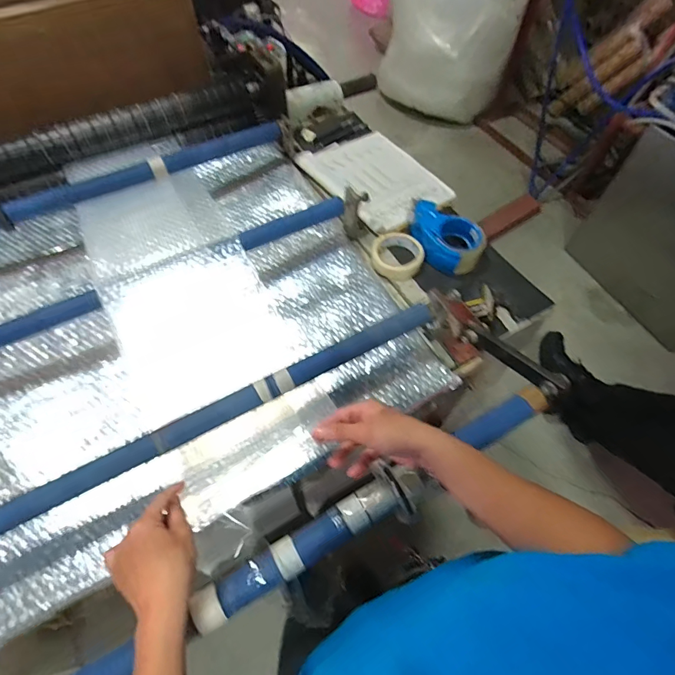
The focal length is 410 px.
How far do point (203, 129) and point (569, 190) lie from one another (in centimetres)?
181.3

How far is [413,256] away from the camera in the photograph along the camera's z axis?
780 millimetres

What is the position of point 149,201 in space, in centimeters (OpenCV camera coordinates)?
(-35.7, -25.8, 77.3)

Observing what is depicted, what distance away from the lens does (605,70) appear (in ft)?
6.963

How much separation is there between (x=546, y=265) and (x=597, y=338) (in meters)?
0.383

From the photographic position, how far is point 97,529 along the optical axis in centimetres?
54.0

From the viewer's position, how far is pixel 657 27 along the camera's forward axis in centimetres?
173.8

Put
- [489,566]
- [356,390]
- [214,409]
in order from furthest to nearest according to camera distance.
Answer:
[356,390]
[214,409]
[489,566]

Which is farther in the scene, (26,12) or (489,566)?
(26,12)

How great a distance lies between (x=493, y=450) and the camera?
54.58 inches

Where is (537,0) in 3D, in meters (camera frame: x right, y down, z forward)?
(1.019, -1.719, 2.077)

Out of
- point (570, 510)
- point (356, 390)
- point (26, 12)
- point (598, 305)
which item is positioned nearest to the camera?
point (570, 510)

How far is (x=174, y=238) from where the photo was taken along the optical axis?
0.671 metres

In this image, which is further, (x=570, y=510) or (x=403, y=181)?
(x=403, y=181)

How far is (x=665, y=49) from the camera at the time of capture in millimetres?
1776

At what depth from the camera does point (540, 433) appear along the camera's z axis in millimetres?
1287

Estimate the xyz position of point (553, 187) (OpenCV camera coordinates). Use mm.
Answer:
(1073, -746, 2020)

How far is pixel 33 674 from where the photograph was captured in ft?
3.102

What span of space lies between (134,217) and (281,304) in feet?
1.014

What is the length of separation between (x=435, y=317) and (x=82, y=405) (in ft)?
1.838

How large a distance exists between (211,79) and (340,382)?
2.599 feet

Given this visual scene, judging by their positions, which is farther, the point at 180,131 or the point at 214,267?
the point at 180,131

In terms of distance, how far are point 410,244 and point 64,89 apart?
81.4 centimetres
